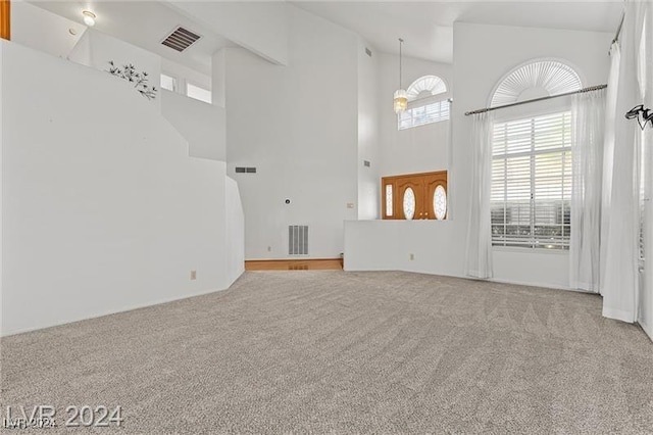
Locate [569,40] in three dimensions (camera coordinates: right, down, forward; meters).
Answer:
(3.53, -2.57, 4.58)

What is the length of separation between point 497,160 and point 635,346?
3365 mm

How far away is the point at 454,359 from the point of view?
7.35 ft

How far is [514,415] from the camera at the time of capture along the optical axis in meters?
1.60

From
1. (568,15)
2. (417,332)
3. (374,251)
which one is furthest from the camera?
(374,251)

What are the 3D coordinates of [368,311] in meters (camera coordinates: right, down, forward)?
(0.46, 1.03, 3.44)

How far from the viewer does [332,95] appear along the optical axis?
7.94 meters

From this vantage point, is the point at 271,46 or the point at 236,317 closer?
the point at 236,317

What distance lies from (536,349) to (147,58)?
629cm

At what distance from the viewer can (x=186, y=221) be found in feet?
13.4

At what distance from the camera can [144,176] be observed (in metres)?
3.67

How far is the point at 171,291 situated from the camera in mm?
3932

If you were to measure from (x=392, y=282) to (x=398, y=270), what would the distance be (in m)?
1.29

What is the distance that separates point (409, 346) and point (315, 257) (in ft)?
18.1

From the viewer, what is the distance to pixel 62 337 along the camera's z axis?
270 centimetres

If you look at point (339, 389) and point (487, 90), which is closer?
point (339, 389)

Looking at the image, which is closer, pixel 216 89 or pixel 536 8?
pixel 536 8

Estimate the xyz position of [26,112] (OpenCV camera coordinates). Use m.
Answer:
(-2.73, -0.95, 2.86)

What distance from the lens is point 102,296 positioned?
3332 millimetres

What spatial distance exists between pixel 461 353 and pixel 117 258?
351 centimetres

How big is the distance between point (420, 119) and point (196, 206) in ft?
20.4

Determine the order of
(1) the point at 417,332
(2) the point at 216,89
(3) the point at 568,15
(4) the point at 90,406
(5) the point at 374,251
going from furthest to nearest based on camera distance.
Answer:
1. (2) the point at 216,89
2. (5) the point at 374,251
3. (3) the point at 568,15
4. (1) the point at 417,332
5. (4) the point at 90,406

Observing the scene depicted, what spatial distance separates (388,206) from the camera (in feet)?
28.5
